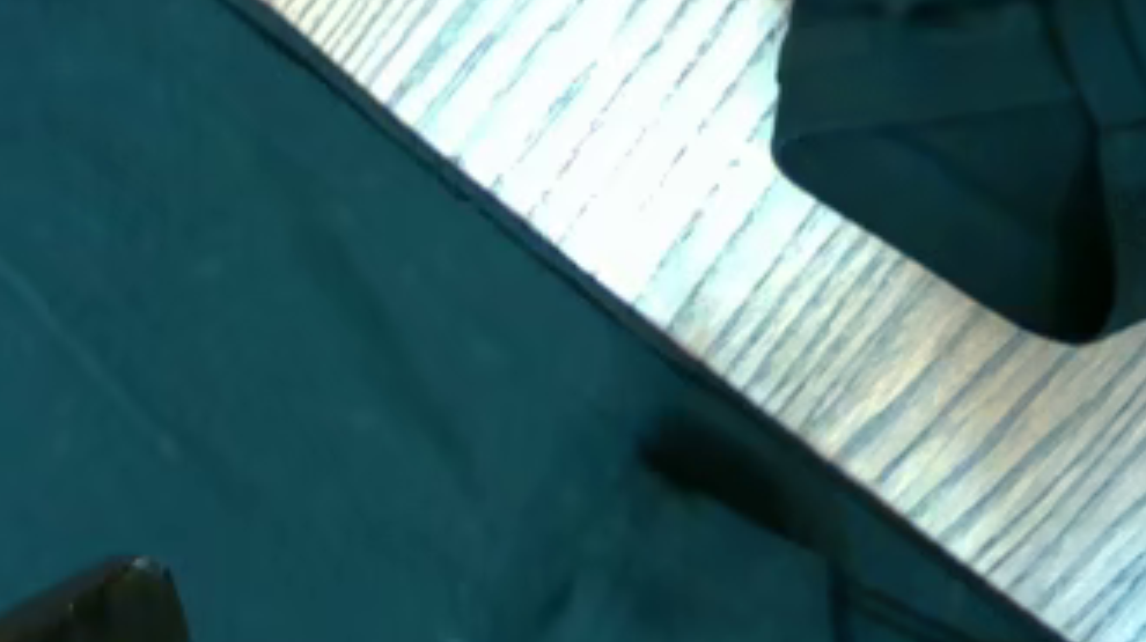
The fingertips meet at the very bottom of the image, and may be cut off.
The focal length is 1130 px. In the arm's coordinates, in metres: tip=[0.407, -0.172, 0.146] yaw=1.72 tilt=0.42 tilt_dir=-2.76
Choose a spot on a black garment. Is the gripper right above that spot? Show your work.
Black garment: at (147, 317)
Spot straight below the gripper: (779, 349)
Error right in the picture ≈ -0.148 m
Error up in the picture ≈ 0.003 m
Picture right, in the arm's axes = (cos(yaw), sin(yaw)) = (cos(1.72), sin(1.72)) = (-0.149, 0.989)
Picture up, in the arm's axes = (-sin(yaw), cos(yaw)) = (-0.989, -0.149)
Move = error right × picture right + error up × picture up = -0.148 × (-0.149, 0.989) + 0.003 × (-0.989, -0.149) = (0.019, -0.147) m
Goal = tip + move = (0.407, -0.172) + (0.019, -0.147) = (0.426, -0.319) m
Length of the move = √(0.019² + (-0.147)²) = 0.148 m
Lined up (within 0.02 m)? 0.148 ≥ 0.02, so no
